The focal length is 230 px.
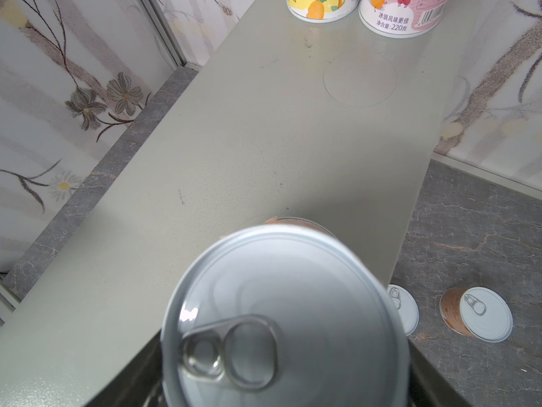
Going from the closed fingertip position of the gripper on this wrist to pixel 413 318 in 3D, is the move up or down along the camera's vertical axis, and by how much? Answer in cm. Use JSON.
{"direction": "down", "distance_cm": 12.9}

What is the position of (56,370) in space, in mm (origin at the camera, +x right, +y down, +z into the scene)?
(-129, 94, 147)

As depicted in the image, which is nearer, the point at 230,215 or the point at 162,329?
the point at 162,329

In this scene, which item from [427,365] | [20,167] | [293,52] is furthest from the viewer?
[20,167]

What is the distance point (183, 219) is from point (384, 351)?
143 mm

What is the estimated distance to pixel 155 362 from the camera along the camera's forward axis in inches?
3.08

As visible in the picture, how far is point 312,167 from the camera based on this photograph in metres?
0.169

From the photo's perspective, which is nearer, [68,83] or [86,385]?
[86,385]

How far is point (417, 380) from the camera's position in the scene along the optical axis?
6.0 cm

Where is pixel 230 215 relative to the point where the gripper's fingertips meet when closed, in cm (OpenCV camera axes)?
(-3.1, -3.9, 6.9)

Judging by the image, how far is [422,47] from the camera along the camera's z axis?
0.625ft

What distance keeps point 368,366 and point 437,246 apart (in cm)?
50.2

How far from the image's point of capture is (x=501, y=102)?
15.63 inches

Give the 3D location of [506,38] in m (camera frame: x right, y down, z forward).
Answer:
(0.356, -0.233, 0.325)

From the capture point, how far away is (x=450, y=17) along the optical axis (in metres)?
0.198

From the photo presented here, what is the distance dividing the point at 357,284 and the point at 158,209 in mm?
151

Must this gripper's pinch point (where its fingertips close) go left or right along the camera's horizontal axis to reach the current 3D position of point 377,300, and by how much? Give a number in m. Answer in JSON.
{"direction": "right", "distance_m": 0.031}

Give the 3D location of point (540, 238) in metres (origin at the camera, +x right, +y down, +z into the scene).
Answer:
(0.533, 0.065, 0.438)

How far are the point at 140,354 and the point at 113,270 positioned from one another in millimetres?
110

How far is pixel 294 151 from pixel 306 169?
0.054 feet

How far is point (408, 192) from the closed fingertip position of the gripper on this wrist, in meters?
0.120

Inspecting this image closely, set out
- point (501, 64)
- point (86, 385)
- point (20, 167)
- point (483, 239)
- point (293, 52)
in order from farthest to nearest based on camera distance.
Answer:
point (20, 167) → point (483, 239) → point (501, 64) → point (293, 52) → point (86, 385)

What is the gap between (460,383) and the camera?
0.387 metres

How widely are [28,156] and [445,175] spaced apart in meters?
0.965

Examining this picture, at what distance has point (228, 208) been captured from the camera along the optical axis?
16.7 cm

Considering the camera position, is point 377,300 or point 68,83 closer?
point 377,300

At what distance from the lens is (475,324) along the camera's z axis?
0.361 metres
